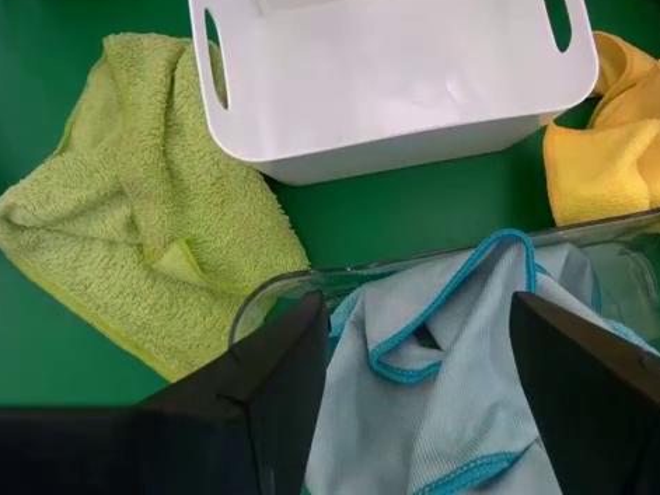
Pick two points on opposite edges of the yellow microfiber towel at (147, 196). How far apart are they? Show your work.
True size ≈ 16.6 cm
Endpoints: (68, 120), (248, 294)
Size in pixels = sqrt((248 - 68)^2 + (294 - 120)^2) = 250 px
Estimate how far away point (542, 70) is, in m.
0.270
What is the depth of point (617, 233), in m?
0.271
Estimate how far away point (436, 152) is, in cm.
27.6
